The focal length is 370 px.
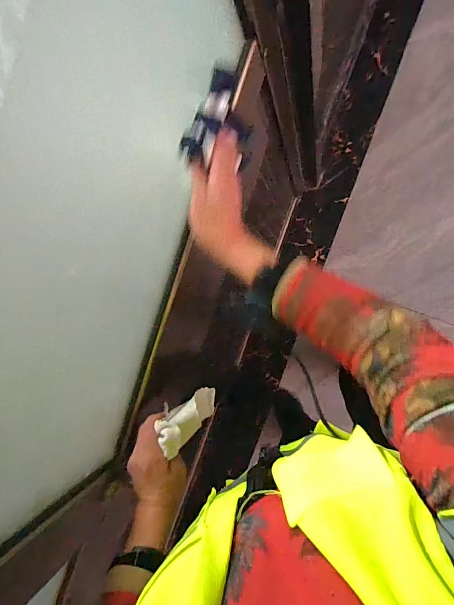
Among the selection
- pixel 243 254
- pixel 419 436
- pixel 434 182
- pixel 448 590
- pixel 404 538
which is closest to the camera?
pixel 448 590

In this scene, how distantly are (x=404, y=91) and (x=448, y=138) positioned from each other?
0.738 ft

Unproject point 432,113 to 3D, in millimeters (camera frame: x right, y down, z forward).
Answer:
(698, -643, 1263)

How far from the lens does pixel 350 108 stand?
1.303 m

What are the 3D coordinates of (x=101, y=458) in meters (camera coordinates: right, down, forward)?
(-0.176, 0.218, 0.519)

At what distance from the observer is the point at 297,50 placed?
2.103 feet

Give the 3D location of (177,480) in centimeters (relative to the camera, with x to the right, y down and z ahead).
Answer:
(-7.1, 25.6, 53.4)

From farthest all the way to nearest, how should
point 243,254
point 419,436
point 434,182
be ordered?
1. point 434,182
2. point 243,254
3. point 419,436

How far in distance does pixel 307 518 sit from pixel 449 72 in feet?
5.051

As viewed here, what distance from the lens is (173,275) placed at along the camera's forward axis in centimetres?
51.9

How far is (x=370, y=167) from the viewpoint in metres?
1.339

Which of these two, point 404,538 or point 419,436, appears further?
point 419,436

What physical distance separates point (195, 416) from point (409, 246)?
3.614 ft

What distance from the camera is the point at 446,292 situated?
1.319 m

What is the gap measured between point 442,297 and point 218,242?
46.89 inches

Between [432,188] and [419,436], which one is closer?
[419,436]

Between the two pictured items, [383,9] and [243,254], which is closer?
[243,254]

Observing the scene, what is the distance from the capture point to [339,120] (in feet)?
4.301

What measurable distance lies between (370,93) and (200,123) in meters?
1.166

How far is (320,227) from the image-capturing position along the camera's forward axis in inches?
54.34

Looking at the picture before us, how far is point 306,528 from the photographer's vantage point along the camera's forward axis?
9.04 inches

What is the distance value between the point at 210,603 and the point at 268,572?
0.137ft

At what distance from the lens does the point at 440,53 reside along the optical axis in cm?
125.8
